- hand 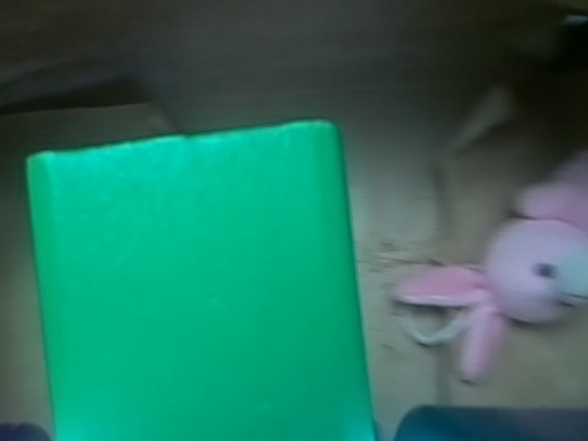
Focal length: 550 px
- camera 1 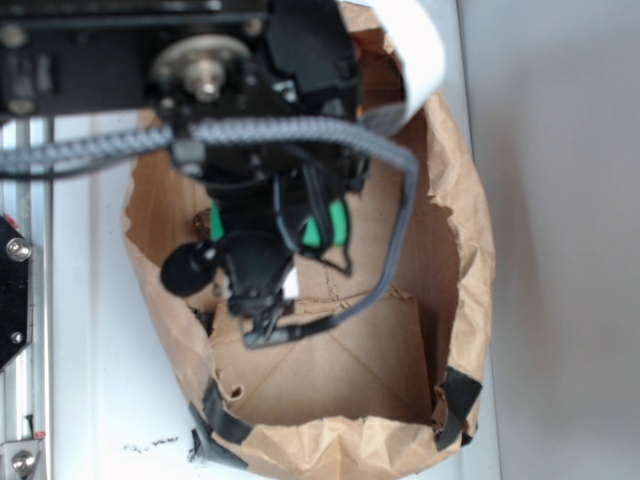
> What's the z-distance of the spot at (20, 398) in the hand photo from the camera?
20.2 centimetres
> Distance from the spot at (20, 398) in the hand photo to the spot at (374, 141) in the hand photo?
17.2 centimetres
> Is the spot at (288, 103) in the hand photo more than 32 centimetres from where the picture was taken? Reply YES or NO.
NO
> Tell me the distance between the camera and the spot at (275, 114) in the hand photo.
21.8 centimetres
